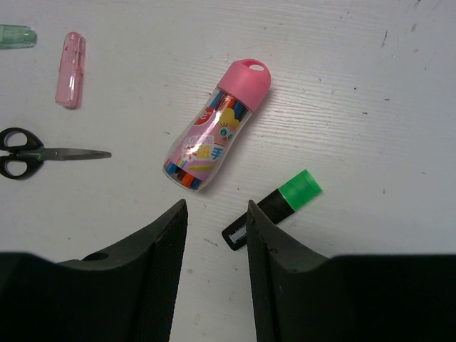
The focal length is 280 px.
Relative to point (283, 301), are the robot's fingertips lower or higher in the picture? higher
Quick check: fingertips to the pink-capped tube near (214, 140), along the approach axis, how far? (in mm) about 101 millimeters
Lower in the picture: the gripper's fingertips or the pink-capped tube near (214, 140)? the gripper's fingertips
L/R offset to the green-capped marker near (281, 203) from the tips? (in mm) right: 55 millimeters
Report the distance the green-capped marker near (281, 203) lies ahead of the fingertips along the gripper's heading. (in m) about 0.063 meters
